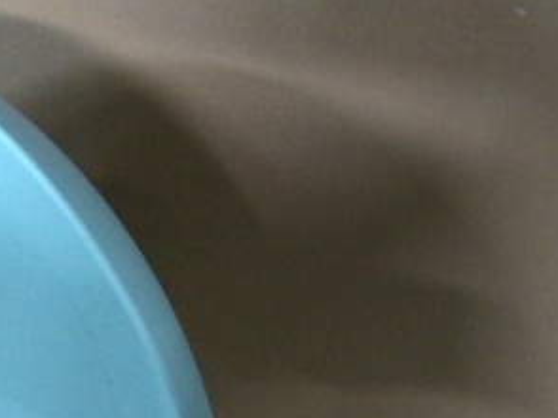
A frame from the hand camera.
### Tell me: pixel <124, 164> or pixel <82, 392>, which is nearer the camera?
pixel <82, 392>

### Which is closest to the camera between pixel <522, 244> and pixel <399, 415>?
pixel <522, 244>

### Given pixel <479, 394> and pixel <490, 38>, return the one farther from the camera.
pixel <479, 394>

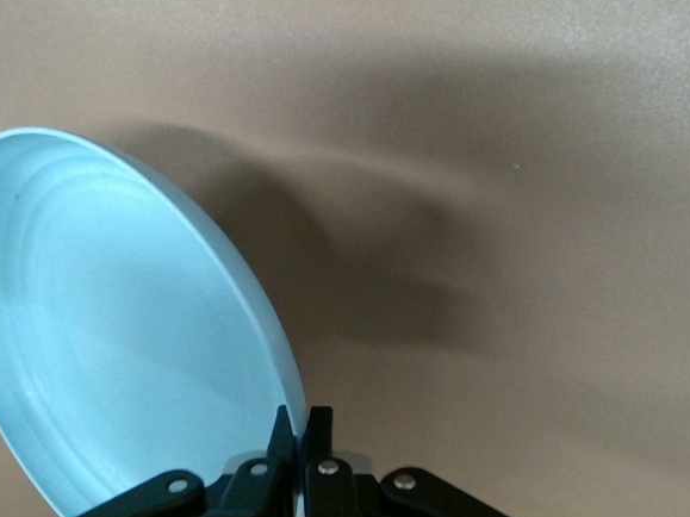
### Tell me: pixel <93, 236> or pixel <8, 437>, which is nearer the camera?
pixel <93, 236>

